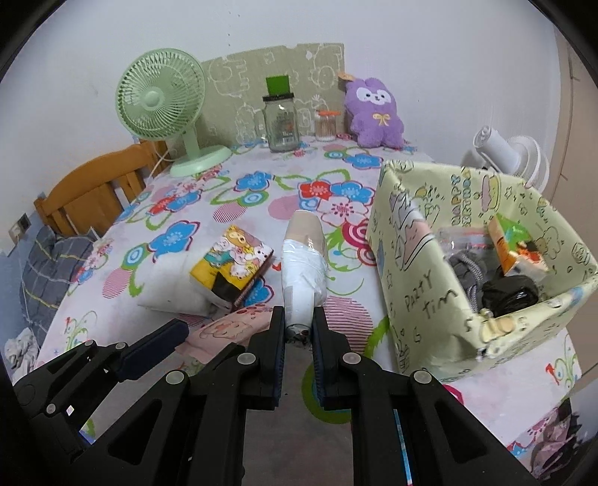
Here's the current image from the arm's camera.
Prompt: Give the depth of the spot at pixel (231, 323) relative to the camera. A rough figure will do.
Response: approx. 14 centimeters

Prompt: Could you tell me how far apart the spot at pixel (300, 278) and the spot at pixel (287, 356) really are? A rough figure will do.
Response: approx. 8 centimeters

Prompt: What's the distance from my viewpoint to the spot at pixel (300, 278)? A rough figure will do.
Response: approx. 12 centimeters

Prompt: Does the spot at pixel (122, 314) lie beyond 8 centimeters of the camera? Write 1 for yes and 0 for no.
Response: 1

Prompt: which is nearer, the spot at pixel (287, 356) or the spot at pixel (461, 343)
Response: the spot at pixel (461, 343)

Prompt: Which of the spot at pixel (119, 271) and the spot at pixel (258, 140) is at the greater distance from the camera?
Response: the spot at pixel (258, 140)

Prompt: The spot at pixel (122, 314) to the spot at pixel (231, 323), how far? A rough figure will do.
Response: approx. 18 centimeters

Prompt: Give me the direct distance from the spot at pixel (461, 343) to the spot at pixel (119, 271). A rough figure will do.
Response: approx. 38 centimeters

